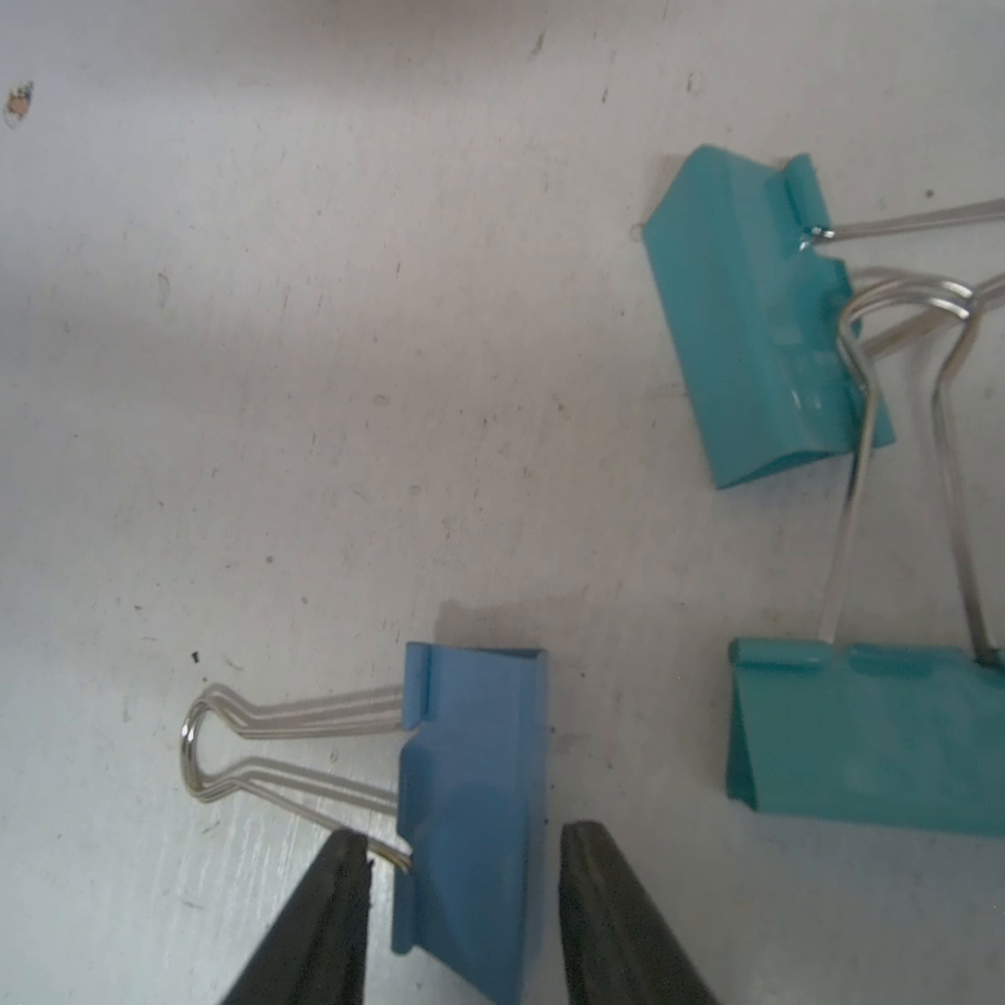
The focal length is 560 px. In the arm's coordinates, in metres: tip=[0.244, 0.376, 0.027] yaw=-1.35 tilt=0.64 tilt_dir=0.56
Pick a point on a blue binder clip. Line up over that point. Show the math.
Blue binder clip: at (468, 881)
Spot straight below the gripper: (452, 847)
Offset right in the picture ≈ 0.005 m
Offset up in the picture ≈ -0.002 m
Picture right, in the arm's axes = (cos(yaw), sin(yaw)) = (cos(-1.35), sin(-1.35)) = (0.219, -0.976)
Picture up, in the arm's axes = (-sin(yaw), cos(yaw)) = (0.976, 0.219)
Move = offset right × picture right + offset up × picture up = 0.005 × (0.219, -0.976) + (-0.002) × (0.976, 0.219) = (-0.001, -0.005) m
Goal = tip + move = (0.244, 0.376) + (-0.001, -0.005) = (0.243, 0.371) m
Length of the move = √((-0.001)² + (-0.005)²) = 0.005 m
Lined up already (within 0.02 m)? 0.005 < 0.02, so yes
